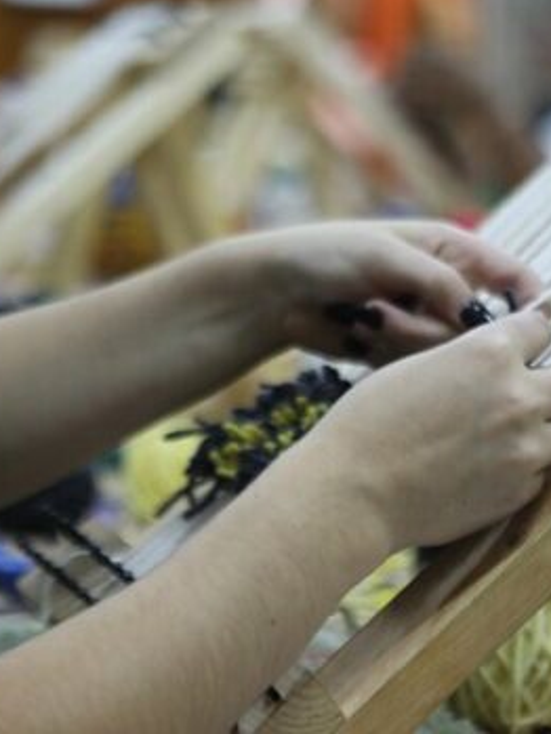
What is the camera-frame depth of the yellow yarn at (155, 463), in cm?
153.0
